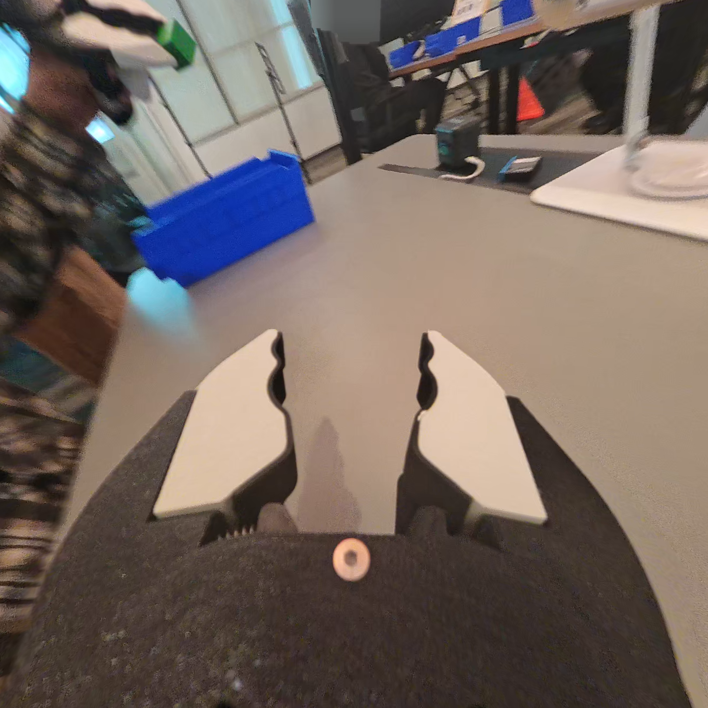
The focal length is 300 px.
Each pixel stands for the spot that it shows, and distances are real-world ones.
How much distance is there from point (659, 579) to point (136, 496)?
0.191 meters

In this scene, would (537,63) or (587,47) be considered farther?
(537,63)

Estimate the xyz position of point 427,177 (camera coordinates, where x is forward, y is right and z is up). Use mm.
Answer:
(522, 129, 310)

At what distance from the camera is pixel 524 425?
80mm

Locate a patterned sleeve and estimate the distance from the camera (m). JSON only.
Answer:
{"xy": [34, 229], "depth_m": 0.359}

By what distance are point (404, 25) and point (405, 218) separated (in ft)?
14.718

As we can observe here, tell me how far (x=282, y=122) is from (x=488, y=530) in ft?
17.933

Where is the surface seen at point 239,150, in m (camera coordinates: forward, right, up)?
(4.239, -1.629, 2.908)

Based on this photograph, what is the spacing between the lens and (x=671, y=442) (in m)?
0.152

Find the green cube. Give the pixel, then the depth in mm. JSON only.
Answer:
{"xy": [177, 44], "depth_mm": 303}

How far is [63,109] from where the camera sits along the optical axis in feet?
1.075

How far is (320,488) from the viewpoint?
19.4 cm

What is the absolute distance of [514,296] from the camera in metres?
0.259

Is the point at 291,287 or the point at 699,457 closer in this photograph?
the point at 699,457

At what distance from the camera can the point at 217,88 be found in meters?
3.860

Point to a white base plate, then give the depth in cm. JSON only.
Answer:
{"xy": [613, 199], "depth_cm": 30.5}

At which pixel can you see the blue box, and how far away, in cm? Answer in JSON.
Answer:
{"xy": [229, 226], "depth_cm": 48.2}

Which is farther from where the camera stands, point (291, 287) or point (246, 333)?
point (291, 287)

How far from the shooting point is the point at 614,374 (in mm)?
185

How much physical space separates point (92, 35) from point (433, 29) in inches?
189.10

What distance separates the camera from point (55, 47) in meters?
0.282
